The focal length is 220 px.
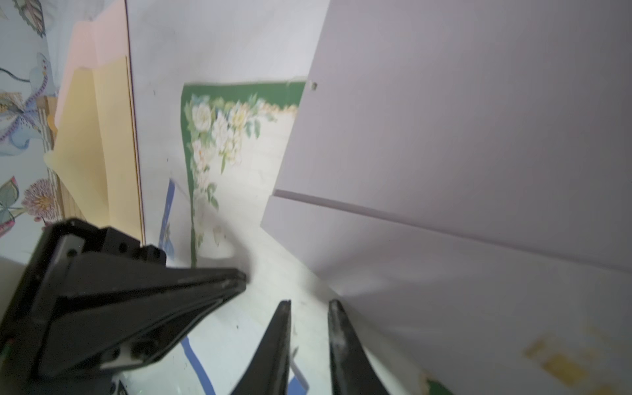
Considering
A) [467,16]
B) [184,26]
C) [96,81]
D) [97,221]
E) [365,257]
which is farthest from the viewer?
[97,221]

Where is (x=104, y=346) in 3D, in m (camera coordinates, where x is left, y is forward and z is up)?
(0.082, 0.089, -0.059)

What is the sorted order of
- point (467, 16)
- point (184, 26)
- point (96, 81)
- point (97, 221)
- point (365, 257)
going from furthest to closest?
point (97, 221)
point (96, 81)
point (184, 26)
point (365, 257)
point (467, 16)

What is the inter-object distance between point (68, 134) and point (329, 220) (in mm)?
345

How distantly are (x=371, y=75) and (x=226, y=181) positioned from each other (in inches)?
3.83

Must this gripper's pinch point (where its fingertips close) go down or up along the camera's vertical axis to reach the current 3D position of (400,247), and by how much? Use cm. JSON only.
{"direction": "up", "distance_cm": 3.2}

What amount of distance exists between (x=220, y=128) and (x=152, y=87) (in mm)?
97

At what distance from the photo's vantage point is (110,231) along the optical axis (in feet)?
0.461

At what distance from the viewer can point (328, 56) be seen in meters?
0.085

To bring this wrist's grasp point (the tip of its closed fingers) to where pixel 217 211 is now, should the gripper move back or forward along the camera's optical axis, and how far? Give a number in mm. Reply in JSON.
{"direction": "forward", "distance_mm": 49}

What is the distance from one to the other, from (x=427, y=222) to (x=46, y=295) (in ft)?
0.523

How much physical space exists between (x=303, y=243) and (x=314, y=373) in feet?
0.208

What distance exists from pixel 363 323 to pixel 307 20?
0.378 ft

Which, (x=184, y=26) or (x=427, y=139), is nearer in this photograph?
(x=427, y=139)

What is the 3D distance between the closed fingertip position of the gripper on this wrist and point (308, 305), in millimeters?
11

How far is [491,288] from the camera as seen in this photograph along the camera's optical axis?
0.206 feet

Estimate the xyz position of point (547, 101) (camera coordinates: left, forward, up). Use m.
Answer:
(-0.058, 0.054, 0.020)

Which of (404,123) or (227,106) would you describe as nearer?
(404,123)

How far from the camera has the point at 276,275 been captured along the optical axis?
0.386 ft

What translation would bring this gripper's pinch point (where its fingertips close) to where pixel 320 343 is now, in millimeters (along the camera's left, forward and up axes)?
(-5, 10, -18)

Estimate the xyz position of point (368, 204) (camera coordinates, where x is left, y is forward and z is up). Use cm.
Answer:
(-2.2, 8.2, -0.5)

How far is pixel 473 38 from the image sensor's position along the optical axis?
0.060 meters

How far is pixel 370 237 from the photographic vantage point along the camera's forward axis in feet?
0.272

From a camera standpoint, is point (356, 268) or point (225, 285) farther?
point (225, 285)

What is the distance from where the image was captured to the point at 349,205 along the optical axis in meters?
0.086

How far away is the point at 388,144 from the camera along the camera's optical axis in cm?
7.6

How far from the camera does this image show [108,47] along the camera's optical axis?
22.8cm
